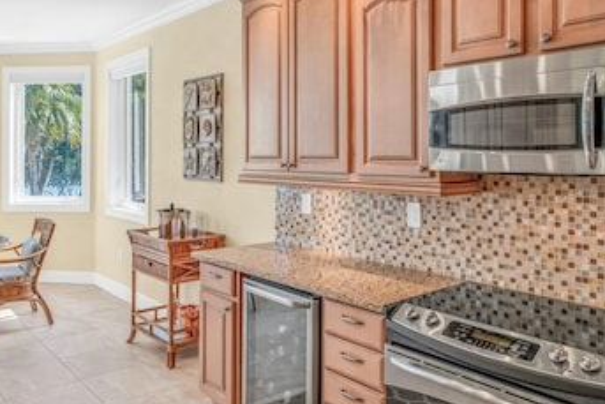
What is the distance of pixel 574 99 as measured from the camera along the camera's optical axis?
1911mm

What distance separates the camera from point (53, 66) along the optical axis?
6.07 metres

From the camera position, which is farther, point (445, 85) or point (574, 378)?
point (445, 85)

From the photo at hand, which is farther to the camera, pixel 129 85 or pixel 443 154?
pixel 129 85

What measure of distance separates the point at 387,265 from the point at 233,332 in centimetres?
86

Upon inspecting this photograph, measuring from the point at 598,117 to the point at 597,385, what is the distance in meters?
0.79

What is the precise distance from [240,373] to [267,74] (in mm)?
1590

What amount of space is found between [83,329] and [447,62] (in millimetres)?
3770

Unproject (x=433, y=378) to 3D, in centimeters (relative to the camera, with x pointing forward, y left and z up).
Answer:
(207, -44, -60)

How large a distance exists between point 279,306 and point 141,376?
5.20 ft

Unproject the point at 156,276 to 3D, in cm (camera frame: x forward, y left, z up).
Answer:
(407, 104, -52)

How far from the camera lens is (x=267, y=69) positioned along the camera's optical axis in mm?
3118

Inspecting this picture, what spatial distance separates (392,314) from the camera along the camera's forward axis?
224cm

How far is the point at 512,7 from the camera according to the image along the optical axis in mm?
2069

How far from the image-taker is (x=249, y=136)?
130 inches

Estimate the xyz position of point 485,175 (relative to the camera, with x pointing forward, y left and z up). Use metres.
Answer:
(2.55, -0.79, 0.12)

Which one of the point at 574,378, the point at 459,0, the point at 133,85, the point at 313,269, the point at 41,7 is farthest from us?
the point at 133,85

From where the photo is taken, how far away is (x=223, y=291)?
3.07m

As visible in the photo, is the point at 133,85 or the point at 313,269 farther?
the point at 133,85

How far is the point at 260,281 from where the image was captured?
9.21 ft

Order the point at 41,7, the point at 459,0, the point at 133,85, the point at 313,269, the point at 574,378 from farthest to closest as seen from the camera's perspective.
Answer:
the point at 133,85, the point at 41,7, the point at 313,269, the point at 459,0, the point at 574,378

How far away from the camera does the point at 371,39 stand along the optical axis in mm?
2571

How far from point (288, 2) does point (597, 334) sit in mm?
2039
